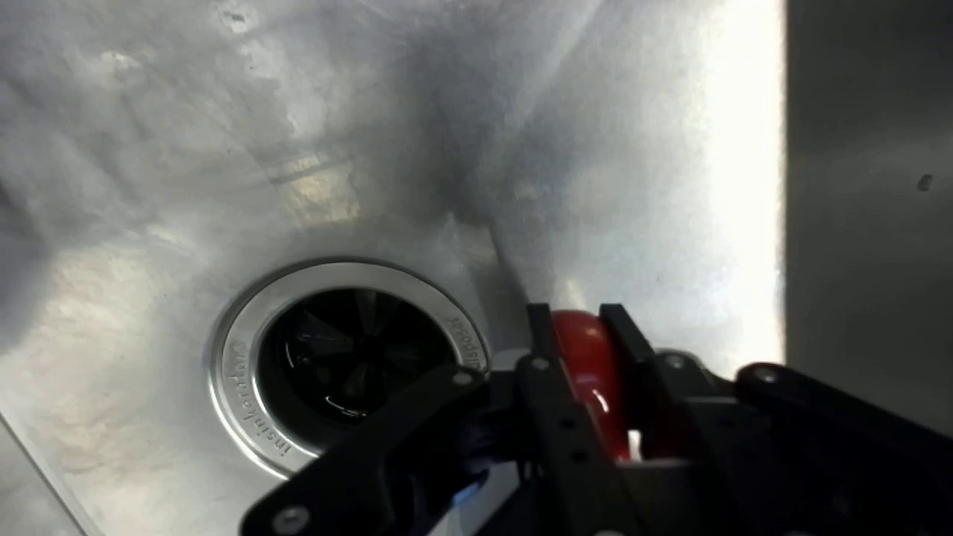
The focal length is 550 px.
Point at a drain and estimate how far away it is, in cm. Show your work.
Position in the image: (345, 328)
Edge pixels: (219, 409), (441, 293)
Size in pixels = sqrt((441 - 219)^2 + (409 - 293)^2) = 250 px
Actual size ≈ 11.0 cm
Distance = focal length * actual size / size in pixels = 550 * 11.0 / 250 = 24.2 cm
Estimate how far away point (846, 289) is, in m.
0.224
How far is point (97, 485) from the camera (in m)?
0.241
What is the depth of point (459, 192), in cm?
20.2
